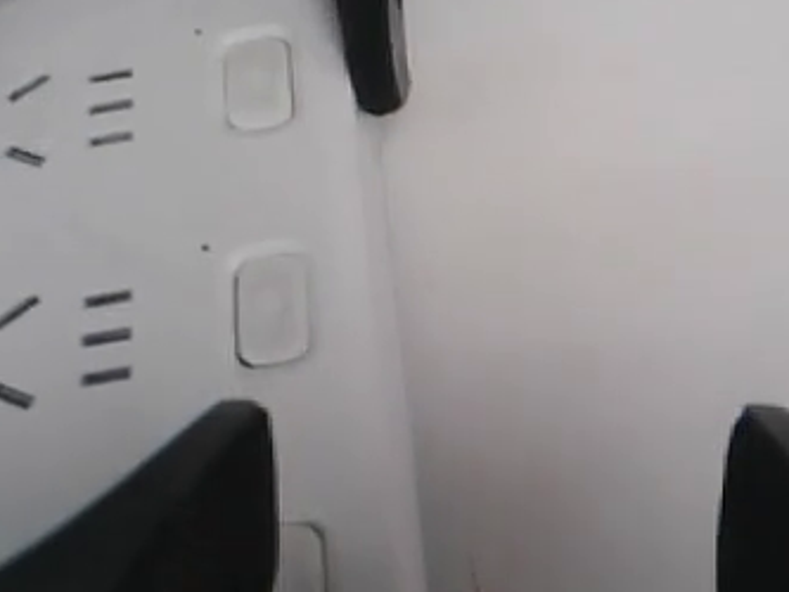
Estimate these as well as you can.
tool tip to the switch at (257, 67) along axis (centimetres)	9.5
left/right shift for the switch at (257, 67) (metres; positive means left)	0.039
